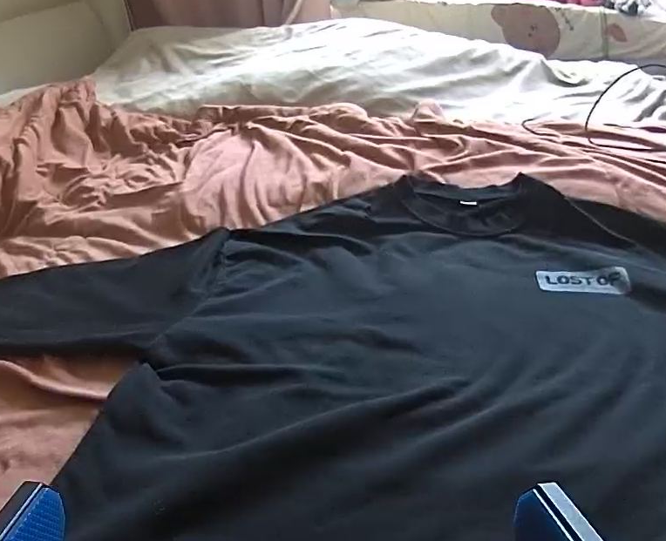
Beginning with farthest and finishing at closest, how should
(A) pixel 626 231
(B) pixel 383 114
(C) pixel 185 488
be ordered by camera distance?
(B) pixel 383 114 > (A) pixel 626 231 > (C) pixel 185 488

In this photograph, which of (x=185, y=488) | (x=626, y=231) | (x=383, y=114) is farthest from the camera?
(x=383, y=114)

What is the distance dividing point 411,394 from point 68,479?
0.899 feet

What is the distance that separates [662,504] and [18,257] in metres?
0.875

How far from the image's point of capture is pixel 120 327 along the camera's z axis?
1.811 feet

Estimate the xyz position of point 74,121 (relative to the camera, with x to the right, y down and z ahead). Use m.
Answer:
(-0.538, -0.332, 1.070)

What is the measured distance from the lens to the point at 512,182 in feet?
2.369

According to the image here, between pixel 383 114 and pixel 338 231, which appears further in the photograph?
pixel 383 114

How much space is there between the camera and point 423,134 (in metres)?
0.969

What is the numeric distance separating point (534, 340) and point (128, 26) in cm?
178.3

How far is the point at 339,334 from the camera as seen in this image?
51.5 centimetres

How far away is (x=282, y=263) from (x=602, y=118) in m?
0.857

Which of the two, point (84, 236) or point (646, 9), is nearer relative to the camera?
point (84, 236)

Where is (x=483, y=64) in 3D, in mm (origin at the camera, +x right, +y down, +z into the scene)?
(366, -505, 1261)

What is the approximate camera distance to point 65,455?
0.403 m

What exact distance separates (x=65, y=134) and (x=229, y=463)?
3.028 feet

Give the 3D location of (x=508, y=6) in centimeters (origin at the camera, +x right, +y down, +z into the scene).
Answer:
(53.6, -81.4, 150.8)

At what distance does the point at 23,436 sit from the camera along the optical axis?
422 mm

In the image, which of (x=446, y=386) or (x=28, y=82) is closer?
(x=446, y=386)

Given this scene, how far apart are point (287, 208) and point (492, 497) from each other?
531 millimetres

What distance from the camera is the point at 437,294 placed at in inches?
22.29

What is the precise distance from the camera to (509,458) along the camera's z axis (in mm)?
360

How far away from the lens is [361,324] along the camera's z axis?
1.726ft
